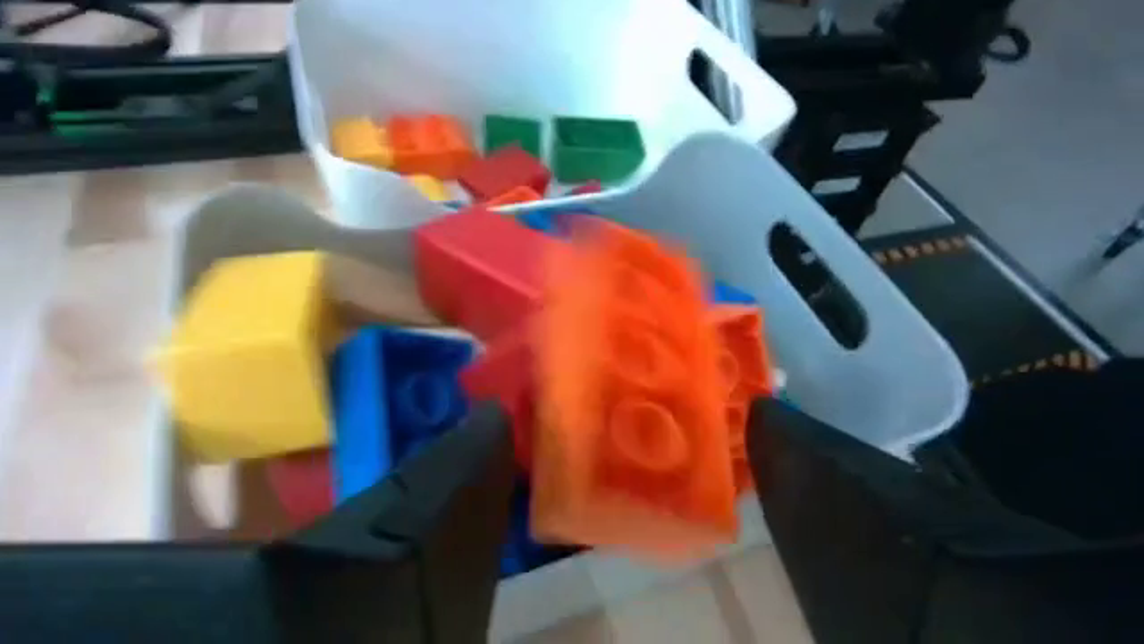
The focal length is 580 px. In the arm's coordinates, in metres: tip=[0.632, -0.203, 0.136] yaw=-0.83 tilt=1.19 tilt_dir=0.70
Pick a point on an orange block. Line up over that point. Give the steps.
Orange block: at (637, 403)
Where the gripper would land: (630, 428)
Gap right in the picture ≈ 0.000 m
Gap up in the picture ≈ 0.000 m
Picture right, in the arm's axes = (cos(yaw), sin(yaw)) = (cos(-0.83), sin(-0.83)) = (0.675, -0.738)
Picture up, in the arm's axes = (-sin(yaw), cos(yaw)) = (0.738, 0.675)
Move = gap right × picture right + gap up × picture up = 0.000 × (0.675, -0.738) + 0.000 × (0.738, 0.675) = (0.000, 0.000) m
Target = tip + move = (0.632, -0.203) + (0.000, 0.000) = (0.632, -0.203) m
Length of the move = √(0.000² + 0.000²) = 0.000 m
Already lined up (within 0.02 m)? 0.000 < 0.02, so yes
